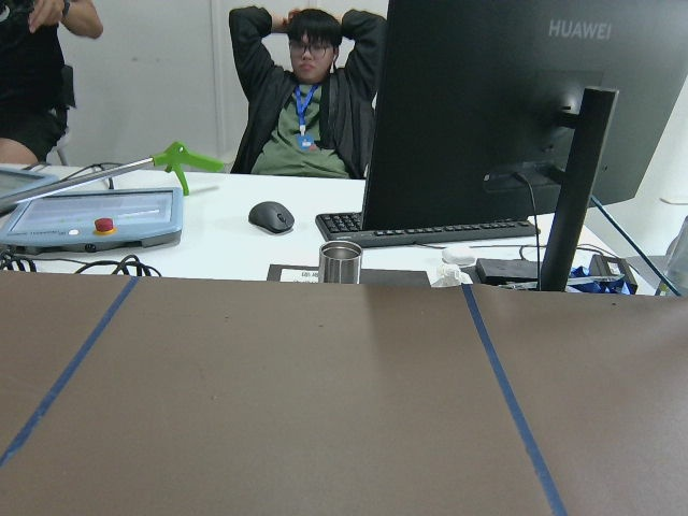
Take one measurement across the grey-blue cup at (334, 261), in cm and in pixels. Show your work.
Physical size ≈ 5.2 cm
Edges: (320, 261), (360, 263)
Apparent size = √((360 − 320)² + (263 − 261)²) = 40 px
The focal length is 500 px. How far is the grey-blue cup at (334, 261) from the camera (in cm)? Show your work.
Distance = focal length × physical size / apparent size = 500 × 5.2 / 40 = 65.0 cm
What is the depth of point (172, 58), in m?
2.27
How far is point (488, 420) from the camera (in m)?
0.42
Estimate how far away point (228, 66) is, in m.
2.29
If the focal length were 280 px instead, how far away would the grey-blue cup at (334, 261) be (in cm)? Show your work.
Distance = focal length × physical size / apparent size = 280 × 5.2 / 40 = 36.4 cm
